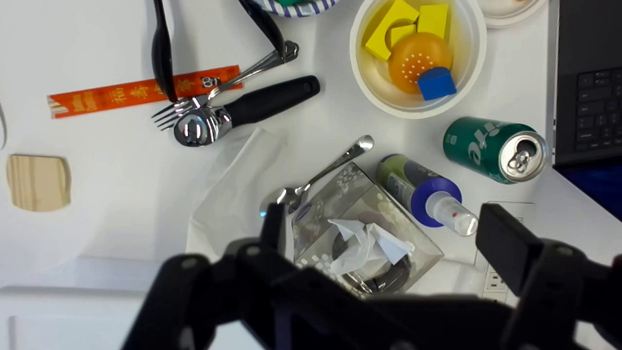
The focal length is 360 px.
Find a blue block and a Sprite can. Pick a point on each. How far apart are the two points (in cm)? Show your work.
Blue block: at (437, 83), depth ~ 40.4 cm
Sprite can: at (486, 148), depth ~ 37.8 cm
Gap in the image plane ~ 8.6 cm
Depth gap = 40.4 - 37.8 = 2.6 cm
Straight-line distance = sqrt(gap in the image plane**2 + depth gap**2) = sqrt(8.6**2 + 2.6**2) = 9.0 cm
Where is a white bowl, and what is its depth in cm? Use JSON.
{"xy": [376, 84], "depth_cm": 43.8}
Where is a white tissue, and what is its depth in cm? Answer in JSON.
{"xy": [353, 254], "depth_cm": 33.2}
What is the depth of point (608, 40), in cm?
46.0
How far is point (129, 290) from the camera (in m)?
0.370
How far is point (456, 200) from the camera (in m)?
0.325
